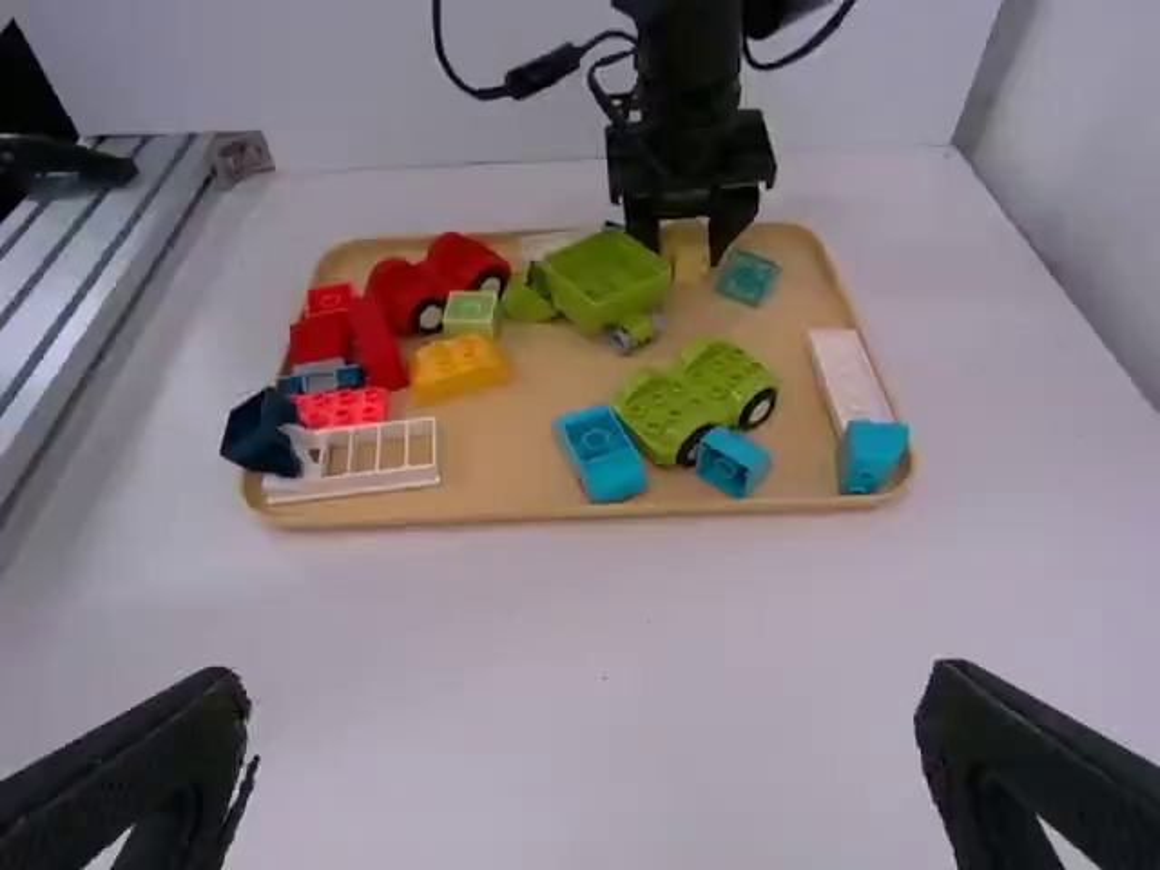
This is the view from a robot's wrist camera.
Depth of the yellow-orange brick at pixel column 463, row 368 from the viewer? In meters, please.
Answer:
The yellow-orange brick at pixel column 463, row 368 lies at roughly 0.437 meters from the camera.
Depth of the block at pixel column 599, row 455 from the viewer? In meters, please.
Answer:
The block at pixel column 599, row 455 lies at roughly 0.390 meters from the camera.
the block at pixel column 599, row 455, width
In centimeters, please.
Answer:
Side to side, the width of the block at pixel column 599, row 455 is about 3.7 centimeters.
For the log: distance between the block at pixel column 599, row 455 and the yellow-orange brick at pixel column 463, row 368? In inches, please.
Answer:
The 3D distance between the block at pixel column 599, row 455 and the yellow-orange brick at pixel column 463, row 368 comes to 4.3 inches.
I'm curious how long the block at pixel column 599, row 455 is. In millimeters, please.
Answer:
A ruler laid along the block at pixel column 599, row 455 would read about 59 millimeters.
